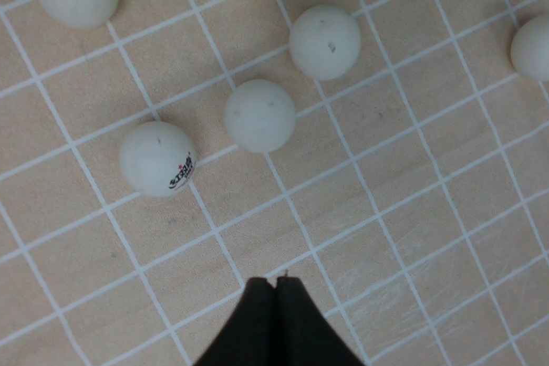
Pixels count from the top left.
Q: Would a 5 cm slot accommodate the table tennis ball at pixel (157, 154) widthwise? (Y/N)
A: Y
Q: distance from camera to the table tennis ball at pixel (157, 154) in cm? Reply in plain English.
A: The camera is 23.3 cm from the table tennis ball at pixel (157, 154).
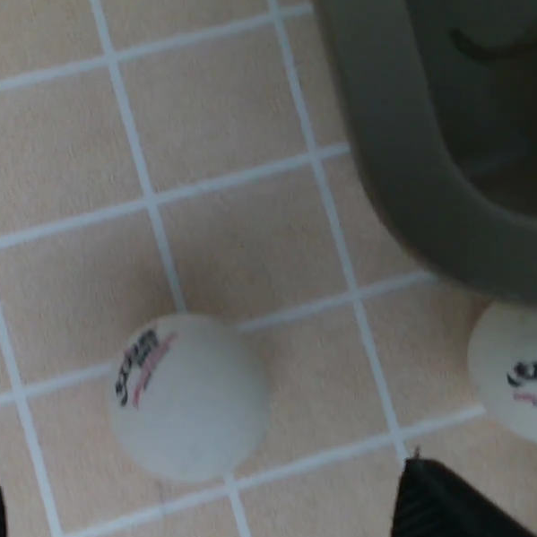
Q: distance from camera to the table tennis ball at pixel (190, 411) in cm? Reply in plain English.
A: The camera is 18.1 cm from the table tennis ball at pixel (190, 411).
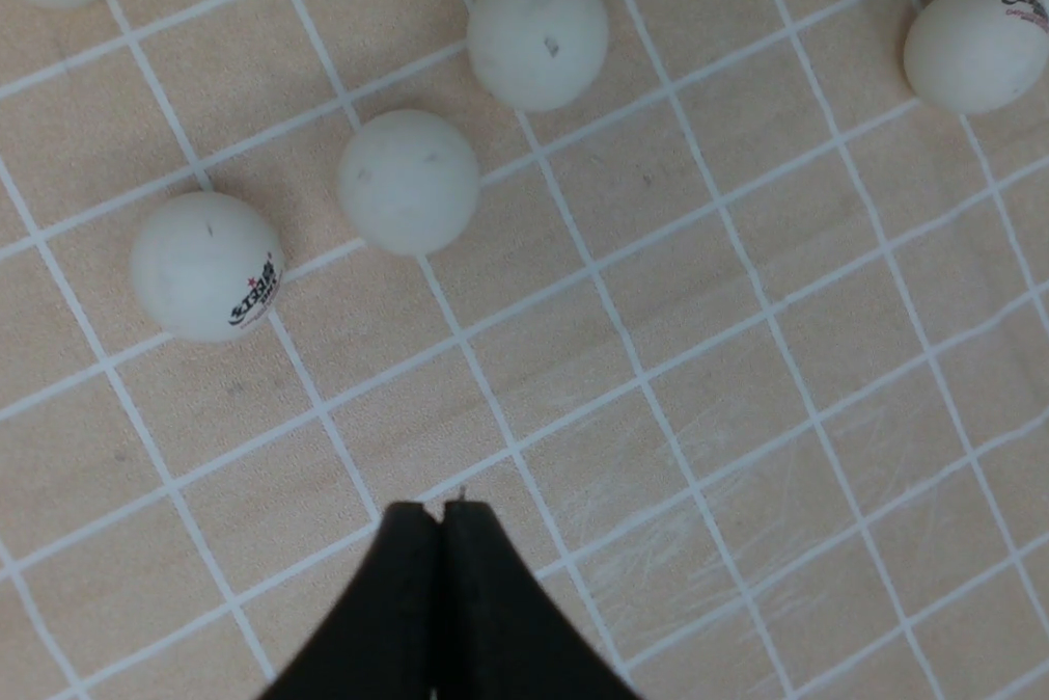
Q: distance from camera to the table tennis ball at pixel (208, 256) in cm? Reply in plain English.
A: The camera is 23.4 cm from the table tennis ball at pixel (208, 256).
